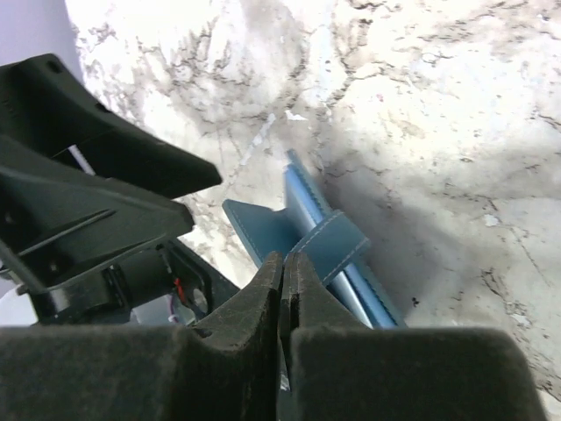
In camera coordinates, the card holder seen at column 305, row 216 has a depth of 196 millimetres.
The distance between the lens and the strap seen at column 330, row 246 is 162 millimetres.
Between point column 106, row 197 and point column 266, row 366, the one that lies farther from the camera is point column 106, row 197.
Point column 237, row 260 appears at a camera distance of 356 millimetres.
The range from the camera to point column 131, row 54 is 413 millimetres.
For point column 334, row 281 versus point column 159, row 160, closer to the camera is point column 334, row 281.
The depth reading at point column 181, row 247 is 465 millimetres.
